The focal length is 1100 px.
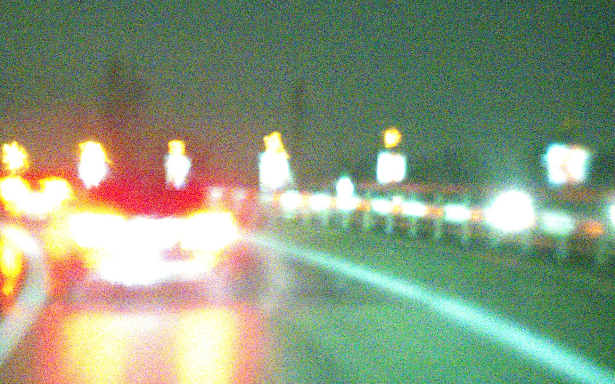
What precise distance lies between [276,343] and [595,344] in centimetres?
265

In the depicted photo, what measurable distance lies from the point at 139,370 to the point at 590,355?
353cm

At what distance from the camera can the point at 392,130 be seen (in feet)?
82.6

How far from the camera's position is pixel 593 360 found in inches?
330

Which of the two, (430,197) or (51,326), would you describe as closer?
(51,326)

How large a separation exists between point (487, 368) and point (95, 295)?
4.86 metres

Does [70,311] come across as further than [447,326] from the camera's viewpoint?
Yes

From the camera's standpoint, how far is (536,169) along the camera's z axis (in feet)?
57.3

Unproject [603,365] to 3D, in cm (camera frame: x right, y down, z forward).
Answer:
(224, 133, 826)

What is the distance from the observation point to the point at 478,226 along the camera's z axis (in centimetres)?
2000

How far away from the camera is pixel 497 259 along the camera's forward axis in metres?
17.4

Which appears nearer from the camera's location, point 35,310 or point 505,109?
point 35,310

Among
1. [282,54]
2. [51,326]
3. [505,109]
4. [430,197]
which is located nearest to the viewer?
[51,326]

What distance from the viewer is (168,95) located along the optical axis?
39.3 m

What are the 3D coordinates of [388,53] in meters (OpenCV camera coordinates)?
(1.88, -3.04, 24.96)

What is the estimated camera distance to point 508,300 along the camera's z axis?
1232cm

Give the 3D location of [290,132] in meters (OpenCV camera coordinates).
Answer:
(-0.46, -1.63, 32.45)

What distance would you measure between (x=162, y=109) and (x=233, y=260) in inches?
1111

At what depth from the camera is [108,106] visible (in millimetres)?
46332

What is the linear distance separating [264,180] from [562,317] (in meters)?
21.9

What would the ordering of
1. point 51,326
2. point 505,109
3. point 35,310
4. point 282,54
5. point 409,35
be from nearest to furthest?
point 51,326, point 35,310, point 505,109, point 409,35, point 282,54

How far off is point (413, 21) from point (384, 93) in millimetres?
1747

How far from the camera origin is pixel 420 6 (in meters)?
24.6
